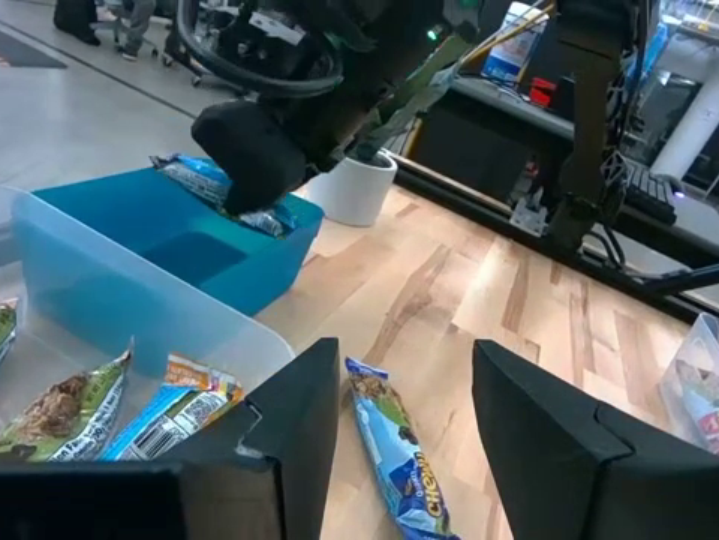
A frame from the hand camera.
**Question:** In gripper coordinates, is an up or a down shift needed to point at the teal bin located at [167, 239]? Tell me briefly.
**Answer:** Shift down.

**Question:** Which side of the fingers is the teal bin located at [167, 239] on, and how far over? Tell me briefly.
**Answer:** About 17.9 cm to the left.

